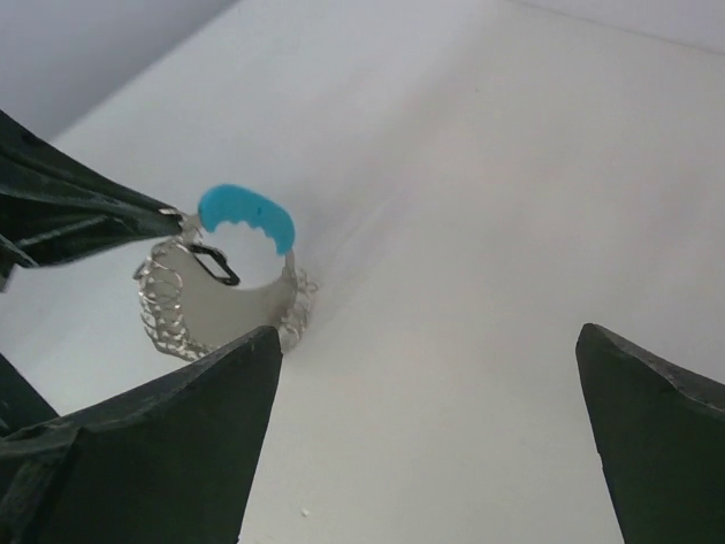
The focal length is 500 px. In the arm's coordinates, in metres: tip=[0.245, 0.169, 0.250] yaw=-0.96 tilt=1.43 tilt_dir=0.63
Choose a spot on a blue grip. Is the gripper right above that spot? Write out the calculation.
Blue grip: at (230, 204)
Where the gripper would land: (479, 471)
Error right in the image ≈ -0.158 m
Error up in the image ≈ 0.160 m
Image right, in the arm's axes = (cos(yaw), sin(yaw)) = (cos(-0.96), sin(-0.96)) = (0.574, -0.819)
Image up, in the arm's axes = (-sin(yaw), cos(yaw)) = (0.819, 0.574)
Move = error right × image right + error up × image up = -0.158 × (0.574, -0.819) + 0.160 × (0.819, 0.574) = (0.040, 0.221) m
Target = tip + move = (0.245, 0.169) + (0.040, 0.221) = (0.285, 0.390) m
Length of the move = √(0.040² + 0.221²) = 0.225 m
Lined up (within 0.02 m)? 0.225 ≥ 0.02, so no
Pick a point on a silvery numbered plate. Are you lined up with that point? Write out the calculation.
Silvery numbered plate: at (200, 311)
Where the gripper would land: (479, 471)
Error right in the image ≈ -0.169 m
Error up in the image ≈ 0.083 m
Image right, in the arm's axes = (cos(yaw), sin(yaw)) = (cos(-0.96), sin(-0.96)) = (0.574, -0.819)
Image up, in the arm's axes = (-sin(yaw), cos(yaw)) = (0.819, 0.574)
Move = error right × image right + error up × image up = -0.169 × (0.574, -0.819) + 0.083 × (0.819, 0.574) = (-0.029, 0.186) m
Target = tip + move = (0.245, 0.169) + (-0.029, 0.186) = (0.216, 0.355) m
Length of the move = √((-0.029)² + 0.186²) = 0.188 m
Lined up (within 0.02 m)? 0.188 ≥ 0.02, so no
